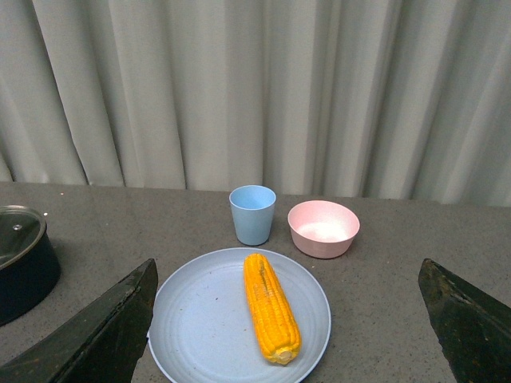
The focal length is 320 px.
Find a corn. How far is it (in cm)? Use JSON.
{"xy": [271, 307], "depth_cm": 37.3}
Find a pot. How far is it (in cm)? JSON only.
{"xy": [23, 271], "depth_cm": 40.7}
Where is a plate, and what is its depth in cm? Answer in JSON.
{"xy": [200, 326], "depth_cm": 40.6}
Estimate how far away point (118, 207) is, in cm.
66.2
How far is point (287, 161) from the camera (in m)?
0.683
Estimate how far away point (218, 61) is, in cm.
56.8
